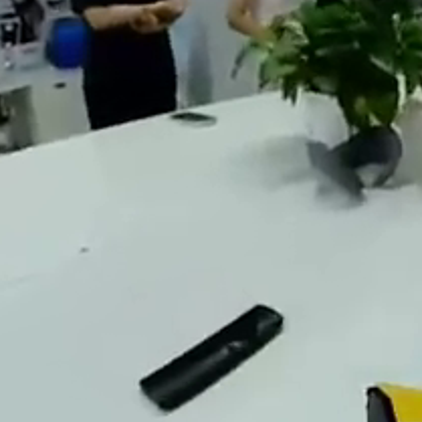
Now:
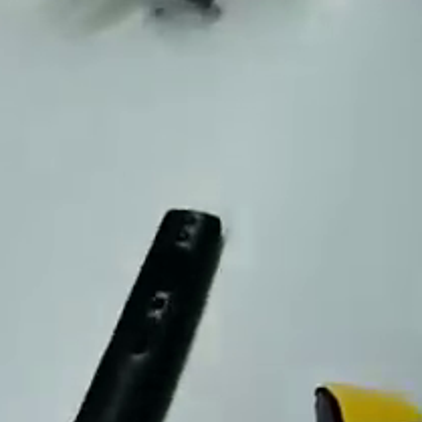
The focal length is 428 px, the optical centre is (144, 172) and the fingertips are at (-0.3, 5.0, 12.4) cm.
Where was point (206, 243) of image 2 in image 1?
[269, 330]
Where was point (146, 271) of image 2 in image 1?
[229, 329]
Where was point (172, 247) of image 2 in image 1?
[253, 323]
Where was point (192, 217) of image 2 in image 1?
[271, 313]
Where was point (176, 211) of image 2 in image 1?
[262, 306]
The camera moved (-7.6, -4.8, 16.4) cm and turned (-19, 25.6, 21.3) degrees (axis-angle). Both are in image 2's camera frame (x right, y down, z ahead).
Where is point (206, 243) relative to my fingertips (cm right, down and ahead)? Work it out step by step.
Same point in image 1: (269, 330)
Lens distortion: too large to triangulate
Estimated depth ≈ 24.7 cm
Right of the camera = (x - centre x) * depth / focal length = (206 - 144) * 24.7 / 428 = 3.6 cm
Down from the camera = (y - centre y) * depth / focal length = (243 - 172) * 24.7 / 428 = 4.1 cm
From the fingertips = (right, down, depth) - fingertips = (3.6, 4.1, 24.7) - (-0.3, 5.0, 12.4) = (3.9, -0.9, 12.3) cm
Would the fingertips close on that exact spot? no
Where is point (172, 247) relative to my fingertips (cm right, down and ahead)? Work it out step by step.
Same point in image 1: (253, 323)
Lens distortion: too large to triangulate
Estimated depth ≈ 24.8 cm
Right of the camera = (x - centre x) * depth / focal length = (172 - 144) * 24.8 / 428 = 1.6 cm
Down from the camera = (y - centre y) * depth / focal length = (247 - 172) * 24.8 / 428 = 4.3 cm
From the fingertips = (right, down, depth) - fingertips = (1.6, 4.3, 24.8) - (-0.3, 5.0, 12.4) = (1.9, -0.7, 12.4) cm
Would the fingertips close on that exact spot? no
